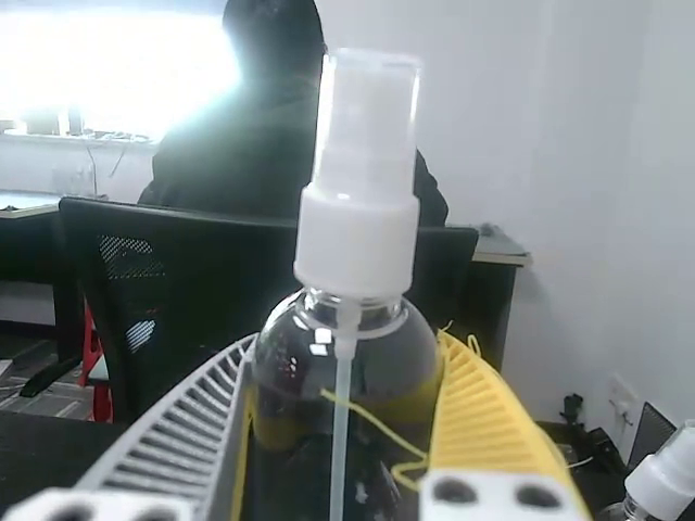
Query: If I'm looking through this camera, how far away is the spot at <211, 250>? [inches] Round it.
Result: about 21 in
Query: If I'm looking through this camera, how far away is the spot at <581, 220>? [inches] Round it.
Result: about 60 in
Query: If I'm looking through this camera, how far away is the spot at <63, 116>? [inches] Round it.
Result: about 87 in
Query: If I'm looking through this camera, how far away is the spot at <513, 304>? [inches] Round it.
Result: about 64 in
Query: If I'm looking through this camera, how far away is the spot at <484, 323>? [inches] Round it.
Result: about 63 in
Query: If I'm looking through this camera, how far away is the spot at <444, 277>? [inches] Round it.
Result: about 22 in
